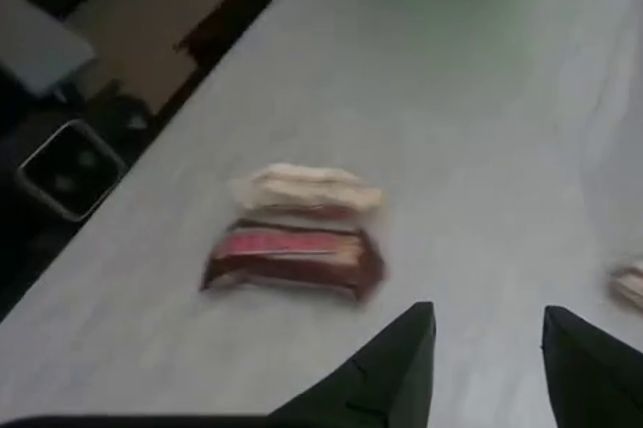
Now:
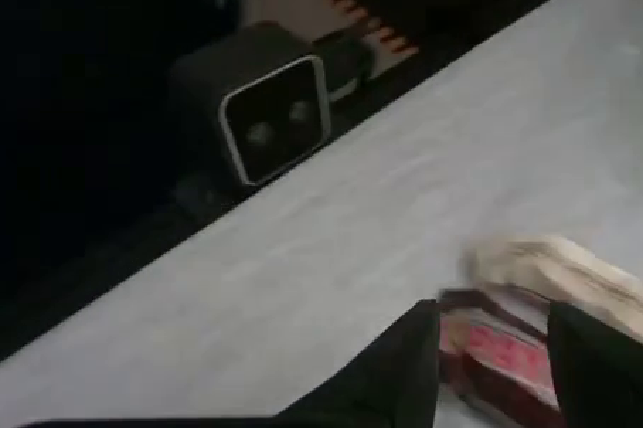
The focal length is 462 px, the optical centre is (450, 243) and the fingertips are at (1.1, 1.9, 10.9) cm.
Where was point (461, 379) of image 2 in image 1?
[233, 269]
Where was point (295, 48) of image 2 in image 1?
[58, 121]
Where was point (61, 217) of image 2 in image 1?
out of view
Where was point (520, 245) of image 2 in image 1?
[257, 180]
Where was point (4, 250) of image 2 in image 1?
out of view
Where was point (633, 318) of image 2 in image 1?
[342, 193]
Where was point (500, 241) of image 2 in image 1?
[247, 182]
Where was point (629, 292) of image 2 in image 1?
[333, 178]
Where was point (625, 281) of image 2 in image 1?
[329, 173]
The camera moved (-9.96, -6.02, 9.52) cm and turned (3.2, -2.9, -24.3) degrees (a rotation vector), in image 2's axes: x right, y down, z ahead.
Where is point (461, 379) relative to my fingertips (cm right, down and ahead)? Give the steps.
Same point in image 1: (233, 269)
Lens distortion: small
With the camera's turn undone = (233, 269) rotated by (-3.2, 2.9, 24.3) degrees = (263, 208)
Parallax in x = 263 − 461 = -198 px
Pixels from centre = 263 − 450 = -187 px
Depth = (focal length × move right − pixels from centre × move ahead) ÷ parallax = (462 × (-9.96) − (-187) × 9.52) ÷ (-198) = (-4601.52 − (-1780.24)) ÷ (-198) = -2821.28 ÷ (-198) = 14.2 cm
Right of the camera = (x − centre x) × depth ÷ focal length = (461 − 450) × 14.2 ÷ 462 = 0.3 cm
Down from the camera = (y − centre y) × depth ÷ focal length = (379 − 243) × 14.2 ÷ 462 = 4.2 cm
From the fingertips = (right, down, depth) − fingertips = (0.3, 4.2, 14.2) − (1.1, 1.9, 10.9) = (-0.8, 2.3, 3.3) cm
Between the fingers? no
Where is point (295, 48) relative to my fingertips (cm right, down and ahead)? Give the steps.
Same point in image 1: (58, 121)
Lens distortion: small
With the camera's turn undone = (58, 121) rotated by (-3.2, 2.9, 24.3) degrees = (177, 15)
Parallax in x = 177 − 295 = -118 px
Pixels from centre = 177 − 450 = -273 px
Depth = (focal length × move right − pixels from centre × move ahead) ÷ parallax = (462 × (-9.96) − (-273) × 9.52) ÷ (-118) = (-4601.52 − (-2598.96)) ÷ (-118) = -2002.56 ÷ (-118) = 17.0 cm
Right of the camera = (x − centre x) × depth ÷ focal length = (295 − 450) × 17.0 ÷ 462 = -5.7 cm
Down from the camera = (y − centre y) × depth ÷ focal length = (48 − 243) × 17.0 ÷ 462 = -7.2 cm
From the fingertips = (right, down, depth) − fingertips = (-5.7, -7.2, 17.0) − (1.1, 1.9, 10.9) = (-6.8, -9.1, 6.1) cm
Between the fingers? no
